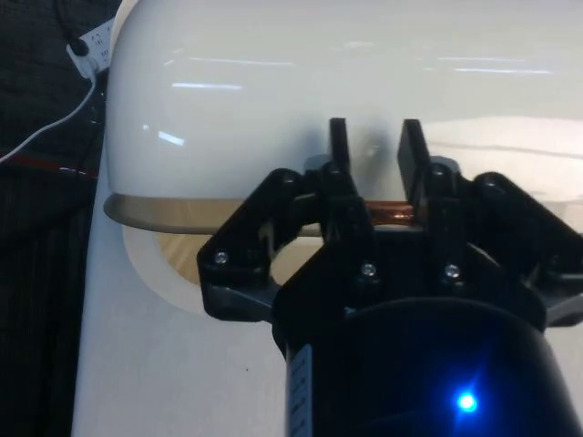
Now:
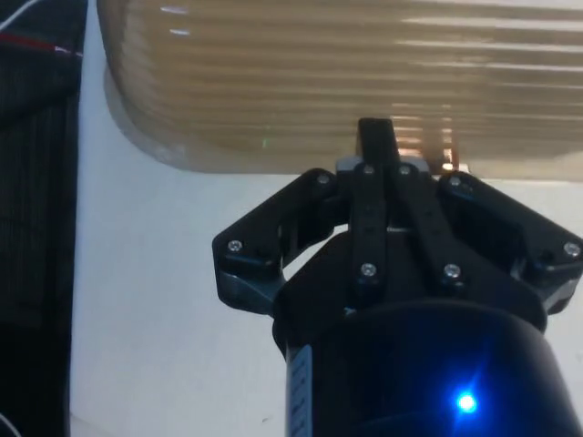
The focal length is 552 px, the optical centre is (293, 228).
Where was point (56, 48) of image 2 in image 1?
[61, 168]
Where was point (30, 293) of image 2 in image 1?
[23, 402]
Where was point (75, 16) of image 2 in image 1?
[81, 140]
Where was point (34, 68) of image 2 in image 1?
[40, 186]
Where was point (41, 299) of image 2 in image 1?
[34, 407]
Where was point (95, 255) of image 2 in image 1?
[96, 375]
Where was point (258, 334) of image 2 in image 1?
out of view
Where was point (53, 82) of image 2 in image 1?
[58, 198]
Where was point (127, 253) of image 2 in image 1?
[126, 372]
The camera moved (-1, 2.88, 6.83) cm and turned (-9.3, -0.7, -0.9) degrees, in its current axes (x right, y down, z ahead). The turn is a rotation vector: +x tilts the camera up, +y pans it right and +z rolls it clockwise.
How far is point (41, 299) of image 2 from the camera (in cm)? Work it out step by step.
In image 1: (34, 407)
Lens distortion: small
Corrected for the turn = (34, 407) rotated by (9.3, 0.7, 0.9) degrees = (50, 308)
Shift in x = 50 − 41 = 9 px, too small to triangulate
Depth ≈ 141.5 cm
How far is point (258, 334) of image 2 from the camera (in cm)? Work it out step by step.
In image 1: out of view, so can't triangulate
Depth ≈ 59.3 cm
